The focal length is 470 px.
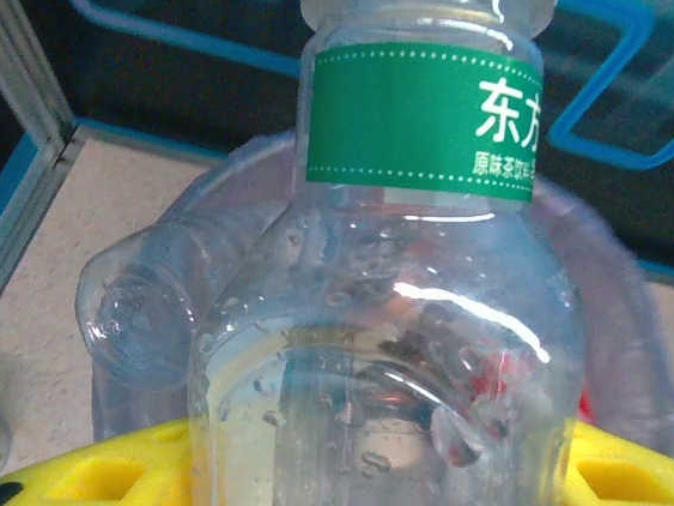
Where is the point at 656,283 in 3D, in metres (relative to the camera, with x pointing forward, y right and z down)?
(0.604, 0.429, 0.041)

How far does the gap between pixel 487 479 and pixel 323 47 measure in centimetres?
7.3

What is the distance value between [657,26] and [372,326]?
42.7 cm

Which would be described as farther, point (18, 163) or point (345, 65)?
point (18, 163)

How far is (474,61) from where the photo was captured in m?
0.07

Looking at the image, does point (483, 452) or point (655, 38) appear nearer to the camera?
point (483, 452)

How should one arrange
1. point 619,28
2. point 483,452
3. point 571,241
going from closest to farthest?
point 483,452 → point 571,241 → point 619,28

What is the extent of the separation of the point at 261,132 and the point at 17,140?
27.3 cm

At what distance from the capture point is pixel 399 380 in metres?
0.06

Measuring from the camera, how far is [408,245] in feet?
0.24

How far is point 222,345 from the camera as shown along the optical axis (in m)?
0.07

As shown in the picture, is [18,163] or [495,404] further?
[18,163]

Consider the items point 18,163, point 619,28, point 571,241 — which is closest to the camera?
point 571,241

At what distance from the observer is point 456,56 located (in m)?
0.07

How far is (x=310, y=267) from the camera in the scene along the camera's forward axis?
0.242 ft

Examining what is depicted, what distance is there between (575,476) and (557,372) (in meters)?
0.01

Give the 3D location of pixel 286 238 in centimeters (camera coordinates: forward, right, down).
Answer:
(8.0, -0.9, -0.3)

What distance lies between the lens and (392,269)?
7.0 cm

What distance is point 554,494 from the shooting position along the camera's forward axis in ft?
0.20

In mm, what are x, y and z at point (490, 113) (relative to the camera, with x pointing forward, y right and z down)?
(75, 25, -22)

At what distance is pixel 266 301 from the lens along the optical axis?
0.07 meters

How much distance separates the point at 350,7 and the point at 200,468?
0.08 metres
